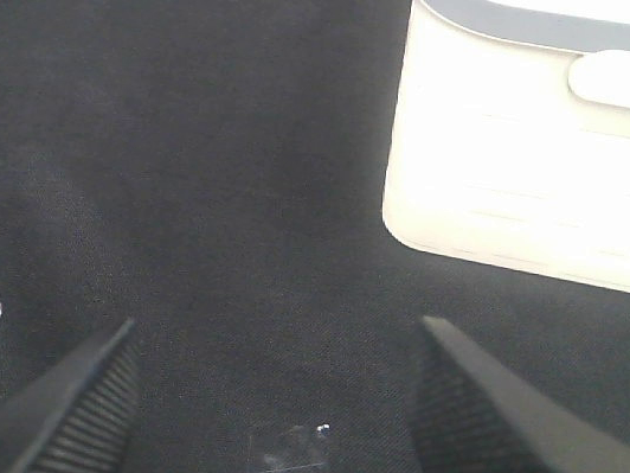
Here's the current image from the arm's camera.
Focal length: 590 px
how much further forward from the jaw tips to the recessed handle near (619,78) About 17.1 cm along the axis.
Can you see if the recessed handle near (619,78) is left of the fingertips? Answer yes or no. no
